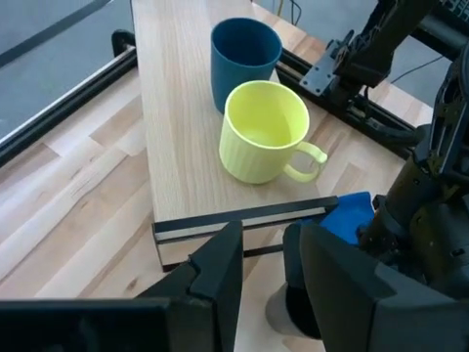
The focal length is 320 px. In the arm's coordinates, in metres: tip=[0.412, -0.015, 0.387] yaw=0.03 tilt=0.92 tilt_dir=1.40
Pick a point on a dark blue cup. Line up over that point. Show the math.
Dark blue cup: at (246, 45)
Spot straight below the gripper: (185, 335)
Error right in the picture ≈ 0.028 m
Error up in the picture ≈ 0.298 m
Picture right, in the arm's axes = (cos(yaw), sin(yaw)) = (cos(0.03), sin(0.03)) = (1.000, 0.030)
Picture up, in the arm's axes = (-sin(yaw), cos(yaw)) = (-0.030, 1.000)
Move = error right × picture right + error up × picture up = 0.028 × (1.000, 0.030) + 0.298 × (-0.030, 1.000) = (0.019, 0.299) m
New position = tip + move = (0.412, -0.015) + (0.019, 0.299) = (0.431, 0.284) m
Length of the move = √(0.019² + 0.299²) = 0.300 m
Lined up before the move (within 0.02 m)? 0.300 ≥ 0.02, so no
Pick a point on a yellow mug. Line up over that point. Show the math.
Yellow mug: at (266, 112)
Spot straight below the gripper: (185, 335)
Error right in the picture ≈ 0.054 m
Error up in the picture ≈ 0.211 m
Picture right, in the arm's axes = (cos(yaw), sin(yaw)) = (cos(0.03), sin(0.03)) = (1.000, 0.030)
Picture up, in the arm's axes = (-sin(yaw), cos(yaw)) = (-0.030, 1.000)
Move = error right × picture right + error up × picture up = 0.054 × (1.000, 0.030) + 0.211 × (-0.030, 1.000) = (0.048, 0.213) m
New position = tip + move = (0.412, -0.015) + (0.048, 0.213) = (0.460, 0.198) m
Length of the move = √(0.048² + 0.213²) = 0.218 m
Lined up before the move (within 0.02 m)? 0.218 ≥ 0.02, so no
